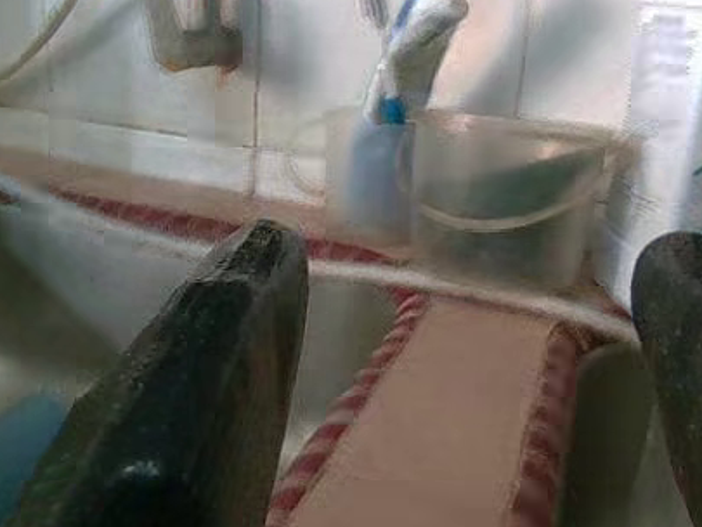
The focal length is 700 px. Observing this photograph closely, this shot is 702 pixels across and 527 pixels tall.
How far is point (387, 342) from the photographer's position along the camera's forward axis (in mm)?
342

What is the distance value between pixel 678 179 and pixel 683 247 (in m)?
0.270

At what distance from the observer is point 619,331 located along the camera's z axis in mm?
350

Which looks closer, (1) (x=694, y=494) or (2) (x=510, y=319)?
(1) (x=694, y=494)

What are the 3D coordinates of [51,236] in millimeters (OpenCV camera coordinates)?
(-208, -20, 503)

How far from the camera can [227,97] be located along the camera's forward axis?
20.59 inches

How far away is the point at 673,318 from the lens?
0.087m

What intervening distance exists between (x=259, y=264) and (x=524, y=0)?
1.291 feet

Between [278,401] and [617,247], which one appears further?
[617,247]

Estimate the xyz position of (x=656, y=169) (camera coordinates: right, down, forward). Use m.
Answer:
(0.156, -0.048, 0.343)

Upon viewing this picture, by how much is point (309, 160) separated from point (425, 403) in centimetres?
26.9

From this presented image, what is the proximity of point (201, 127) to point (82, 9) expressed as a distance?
12.9 centimetres

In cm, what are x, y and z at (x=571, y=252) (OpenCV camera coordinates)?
(11.7, -0.6, 36.3)

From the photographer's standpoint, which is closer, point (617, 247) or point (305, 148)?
point (617, 247)

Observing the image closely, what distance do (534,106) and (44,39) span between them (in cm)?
37.0

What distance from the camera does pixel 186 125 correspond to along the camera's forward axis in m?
0.545

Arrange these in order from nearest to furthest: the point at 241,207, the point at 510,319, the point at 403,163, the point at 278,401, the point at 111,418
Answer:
1. the point at 111,418
2. the point at 278,401
3. the point at 510,319
4. the point at 403,163
5. the point at 241,207

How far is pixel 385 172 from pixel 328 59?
111 millimetres

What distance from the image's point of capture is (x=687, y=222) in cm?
33.6

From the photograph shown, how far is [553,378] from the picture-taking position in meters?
0.311

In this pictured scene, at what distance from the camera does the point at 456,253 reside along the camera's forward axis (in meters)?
0.369

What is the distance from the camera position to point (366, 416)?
0.909 feet

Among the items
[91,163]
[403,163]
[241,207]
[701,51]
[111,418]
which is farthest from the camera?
[91,163]
